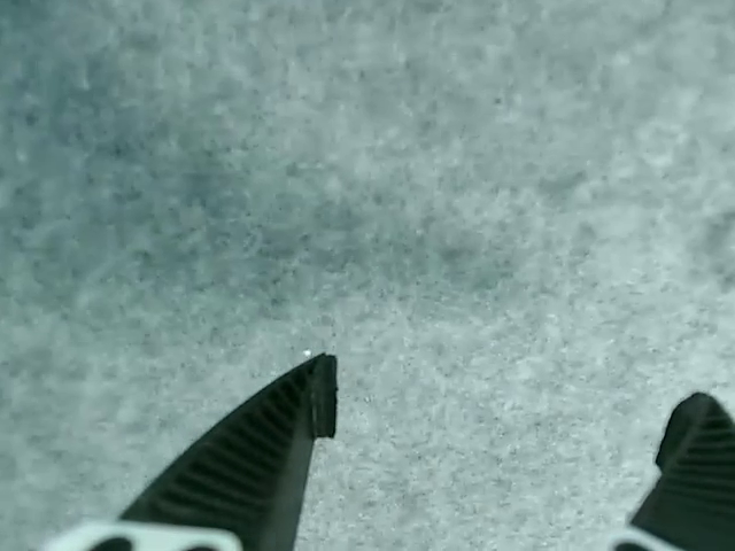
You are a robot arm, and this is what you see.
Estimate, in the real 3D scene, the distance from the point at [139, 488] to the point at [456, 22]. In centimetres, please. No need to be exact. -> 17 centimetres
Estimate, in the real 3D scene, the distance from the point at [451, 535] to the point at [577, 40]. In centimetres, please. No need to be exact. -> 16 centimetres
Estimate, in the real 3D scene, the distance from the point at [245, 281] to the point at [400, 528]. In centimetres, please. No need to be exact. -> 10 centimetres
Between the point at [139, 488] and the point at [252, 198], what's closest to the camera? -> The point at [252, 198]
From the camera's viewpoint, is the point at [456, 22] closer in than the point at [400, 528]? -> Yes
I'm trying to figure out how much farther back the point at [451, 535] is than the point at [577, 40]. Any idea? In centimetres, please. No need to be exact. -> 6 centimetres
the depth at the point at [245, 281]? In centimetres, please. No need to be exact. -> 14 centimetres
